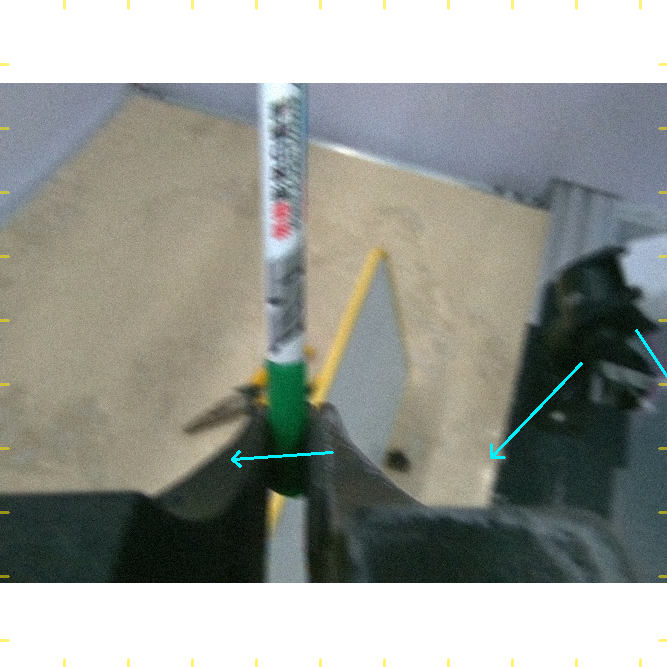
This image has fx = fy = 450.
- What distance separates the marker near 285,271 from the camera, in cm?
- 10.7 cm
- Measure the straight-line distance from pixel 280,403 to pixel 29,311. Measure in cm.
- 55.3 cm
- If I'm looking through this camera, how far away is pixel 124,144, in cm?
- 69.2 cm
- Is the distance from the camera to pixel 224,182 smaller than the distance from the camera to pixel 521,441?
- no
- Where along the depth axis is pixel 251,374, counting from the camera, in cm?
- 50.8 cm
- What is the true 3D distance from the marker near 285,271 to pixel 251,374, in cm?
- 41.3 cm
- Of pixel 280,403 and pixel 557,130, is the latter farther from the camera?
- yes
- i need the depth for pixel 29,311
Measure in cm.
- 53.7 cm
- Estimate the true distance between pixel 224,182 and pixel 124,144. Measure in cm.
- 18.5 cm
